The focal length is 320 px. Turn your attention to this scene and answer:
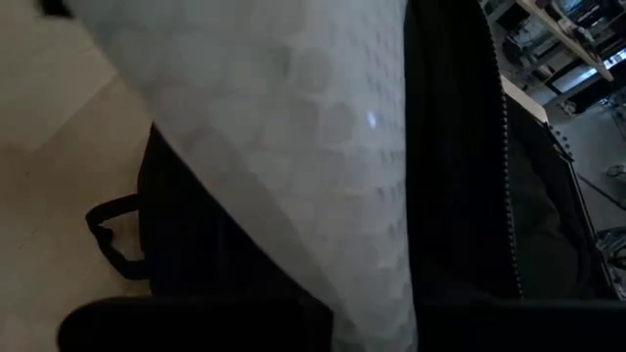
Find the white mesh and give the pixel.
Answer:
(367,294)

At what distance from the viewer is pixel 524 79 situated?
3414 millimetres

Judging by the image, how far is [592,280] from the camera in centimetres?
42.4

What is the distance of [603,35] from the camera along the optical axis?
2.759 meters

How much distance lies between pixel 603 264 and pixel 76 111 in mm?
624

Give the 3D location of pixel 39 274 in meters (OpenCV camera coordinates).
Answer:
(-0.140, 0.049, 0.160)

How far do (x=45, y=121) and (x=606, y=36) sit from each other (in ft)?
12.862

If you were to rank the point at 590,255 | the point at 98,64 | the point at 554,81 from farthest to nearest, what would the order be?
the point at 554,81, the point at 590,255, the point at 98,64

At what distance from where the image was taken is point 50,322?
154 mm

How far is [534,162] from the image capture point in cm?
51.2

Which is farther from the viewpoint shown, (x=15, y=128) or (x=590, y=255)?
(x=590, y=255)

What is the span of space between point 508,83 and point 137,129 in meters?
0.664

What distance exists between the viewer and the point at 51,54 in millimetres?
215

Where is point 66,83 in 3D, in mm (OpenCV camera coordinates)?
(-166, -63, 210)

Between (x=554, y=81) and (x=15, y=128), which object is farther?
(x=554, y=81)

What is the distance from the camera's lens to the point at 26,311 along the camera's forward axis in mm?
152

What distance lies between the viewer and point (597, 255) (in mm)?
442

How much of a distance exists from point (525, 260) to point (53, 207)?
0.448 metres
